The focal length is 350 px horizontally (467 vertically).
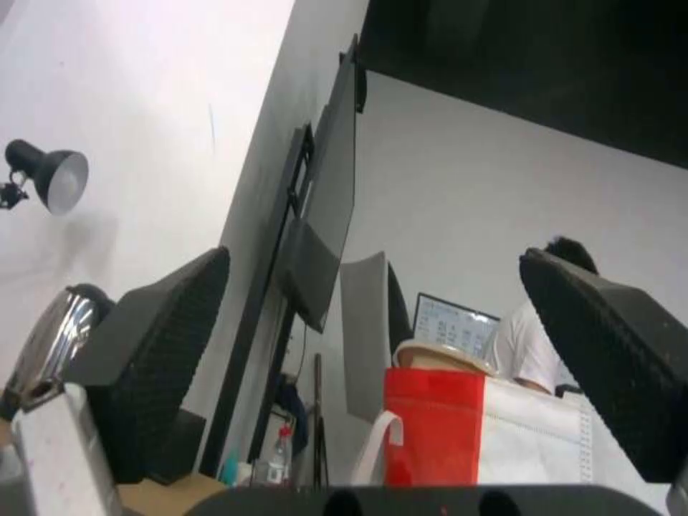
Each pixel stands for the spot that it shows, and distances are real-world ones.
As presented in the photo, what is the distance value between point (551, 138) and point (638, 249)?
3.399ft

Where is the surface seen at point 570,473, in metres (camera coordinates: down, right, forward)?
(0.150, 0.207, 0.319)

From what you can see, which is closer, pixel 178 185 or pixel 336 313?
pixel 178 185

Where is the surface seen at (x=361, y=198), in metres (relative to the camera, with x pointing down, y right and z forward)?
(-0.404, 0.148, 3.232)

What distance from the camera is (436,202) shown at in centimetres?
318.6

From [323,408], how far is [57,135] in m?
2.234

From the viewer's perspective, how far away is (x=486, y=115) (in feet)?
11.092

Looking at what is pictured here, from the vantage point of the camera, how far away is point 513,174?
10.598 feet

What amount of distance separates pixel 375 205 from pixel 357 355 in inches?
58.00

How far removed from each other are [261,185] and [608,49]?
358.0 centimetres

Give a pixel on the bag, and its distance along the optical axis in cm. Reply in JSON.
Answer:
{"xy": [459, 431], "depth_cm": 34.0}

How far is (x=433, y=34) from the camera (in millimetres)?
3294

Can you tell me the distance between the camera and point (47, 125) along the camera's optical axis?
1051mm

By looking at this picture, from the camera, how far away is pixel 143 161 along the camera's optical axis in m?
1.012

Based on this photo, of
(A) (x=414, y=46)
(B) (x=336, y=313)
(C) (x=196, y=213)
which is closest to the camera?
(C) (x=196, y=213)

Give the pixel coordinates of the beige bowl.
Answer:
(438,354)

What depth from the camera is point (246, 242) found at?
44.55 inches

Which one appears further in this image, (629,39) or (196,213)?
(629,39)

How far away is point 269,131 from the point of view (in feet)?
3.731
